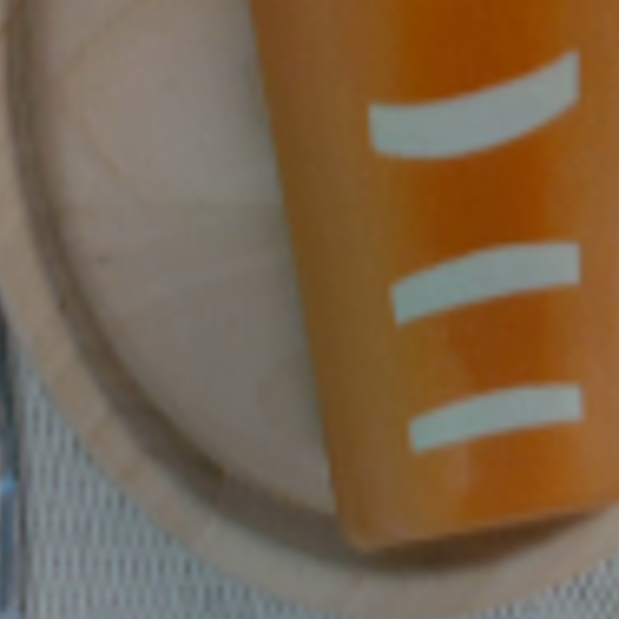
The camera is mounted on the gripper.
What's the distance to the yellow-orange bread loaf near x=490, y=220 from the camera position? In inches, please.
Roughly 3.8in.
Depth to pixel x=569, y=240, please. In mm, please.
Roughly 97mm.
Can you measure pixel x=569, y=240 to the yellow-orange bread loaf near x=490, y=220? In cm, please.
Roughly 1.0cm.
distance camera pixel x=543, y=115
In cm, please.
Roughly 9.2cm.
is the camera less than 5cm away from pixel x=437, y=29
Nope.
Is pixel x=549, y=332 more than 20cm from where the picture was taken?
Nope.
